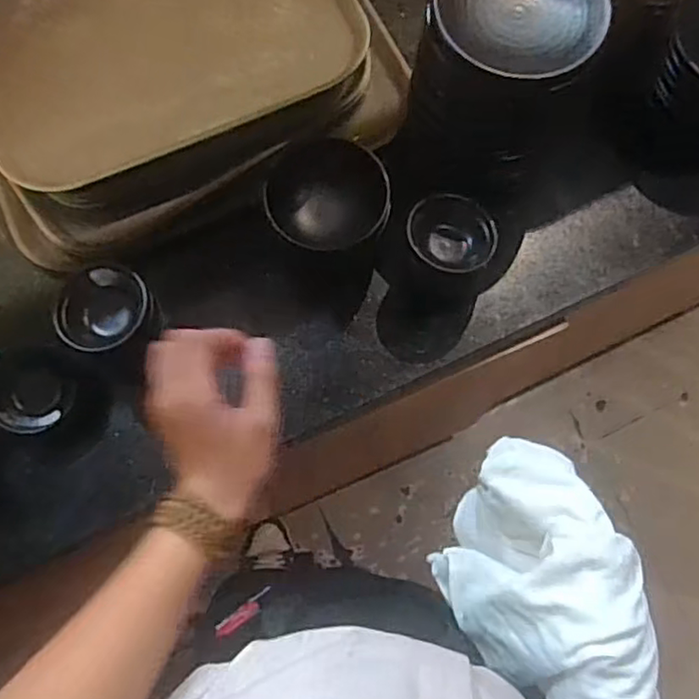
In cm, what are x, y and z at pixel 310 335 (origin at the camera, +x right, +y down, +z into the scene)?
(-3.9, -1.4, 63.0)

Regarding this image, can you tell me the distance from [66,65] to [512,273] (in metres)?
0.51

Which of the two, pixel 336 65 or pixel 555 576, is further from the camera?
pixel 336 65

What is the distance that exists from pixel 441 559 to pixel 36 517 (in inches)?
15.19

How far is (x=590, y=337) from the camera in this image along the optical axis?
140.9 cm

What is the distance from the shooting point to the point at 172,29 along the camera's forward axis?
664 mm

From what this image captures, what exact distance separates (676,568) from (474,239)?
4.643 ft

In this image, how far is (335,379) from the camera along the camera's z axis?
2.037ft

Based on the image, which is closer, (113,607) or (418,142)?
(113,607)

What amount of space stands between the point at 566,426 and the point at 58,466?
45.69 inches

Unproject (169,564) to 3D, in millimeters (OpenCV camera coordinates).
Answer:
(-118, 141, 418)

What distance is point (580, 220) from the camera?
0.67 m

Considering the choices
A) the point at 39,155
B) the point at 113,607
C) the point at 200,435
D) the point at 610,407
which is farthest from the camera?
the point at 610,407

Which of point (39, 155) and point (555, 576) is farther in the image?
point (39, 155)

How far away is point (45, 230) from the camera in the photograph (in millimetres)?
637

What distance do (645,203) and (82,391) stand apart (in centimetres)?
59.9

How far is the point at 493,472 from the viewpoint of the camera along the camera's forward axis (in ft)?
1.62

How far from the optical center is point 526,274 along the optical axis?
651 mm

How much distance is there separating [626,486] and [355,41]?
3.979 feet

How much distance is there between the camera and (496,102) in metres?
0.60

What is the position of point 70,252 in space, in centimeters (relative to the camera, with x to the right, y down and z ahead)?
(-28.4, -9.9, 64.4)

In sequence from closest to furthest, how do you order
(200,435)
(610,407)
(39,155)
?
(200,435), (39,155), (610,407)

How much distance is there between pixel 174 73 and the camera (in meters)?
0.65
